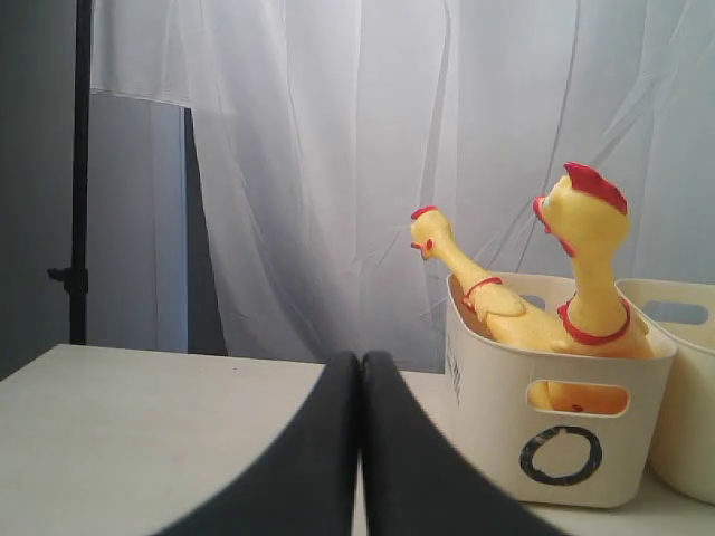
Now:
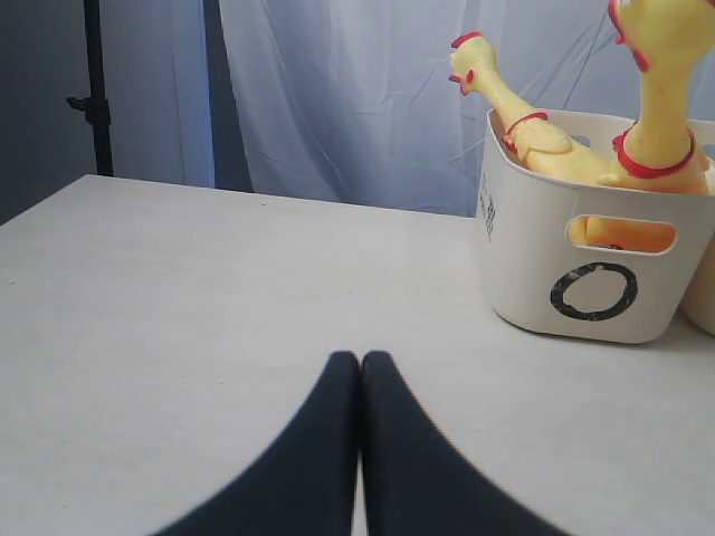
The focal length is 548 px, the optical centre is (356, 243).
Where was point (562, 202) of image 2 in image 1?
[519, 369]
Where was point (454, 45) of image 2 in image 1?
[413, 216]
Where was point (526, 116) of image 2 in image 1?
[482, 281]
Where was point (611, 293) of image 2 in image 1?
[577, 456]
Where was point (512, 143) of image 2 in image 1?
[471, 305]
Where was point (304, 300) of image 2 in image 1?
hidden
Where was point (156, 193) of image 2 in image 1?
[129, 362]
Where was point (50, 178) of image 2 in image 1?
[21, 342]
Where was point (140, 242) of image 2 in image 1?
[109, 417]
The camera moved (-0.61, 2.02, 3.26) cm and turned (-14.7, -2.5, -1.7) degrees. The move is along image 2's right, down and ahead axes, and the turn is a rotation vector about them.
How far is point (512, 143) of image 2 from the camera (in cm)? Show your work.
Same point in image 1: (471, 305)
Lens distortion: small
Corrected for the turn = (471, 305) rotated by (14.7, 2.5, 1.7) degrees = (497, 167)
Disparity in y = 167 - 143 = 24 px
Pixels from centre = 167 - 243 = -76 px
Depth = (focal length × move down - pixels from centre × move ahead) / disparity = (548 × 2.02 - (-76) × 3.26) / 24 = (1106.96 - (-247.76)) / 24 = 1354.72 / 24 = 56.4 cm
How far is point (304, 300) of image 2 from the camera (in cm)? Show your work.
Same point in image 1: hidden, so can't triangulate
Estimated depth ≈ 50.5 cm
